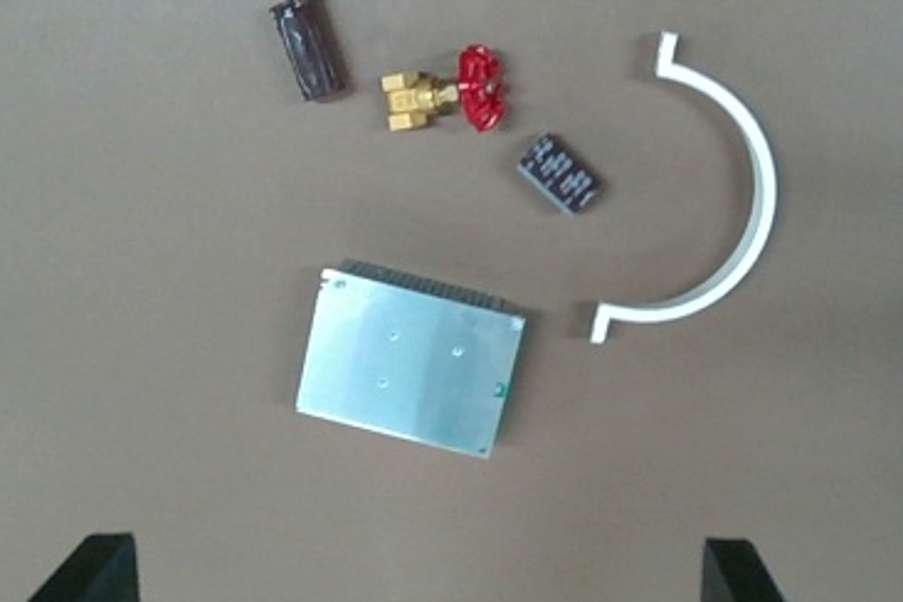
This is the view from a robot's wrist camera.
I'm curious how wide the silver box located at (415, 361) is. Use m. 0.133 m.
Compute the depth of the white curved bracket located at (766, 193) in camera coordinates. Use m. 0.585 m.
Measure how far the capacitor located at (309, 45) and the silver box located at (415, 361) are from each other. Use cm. 20.7 cm.
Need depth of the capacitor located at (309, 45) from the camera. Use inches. 23.1 in.
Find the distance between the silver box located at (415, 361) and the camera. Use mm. 607 mm.
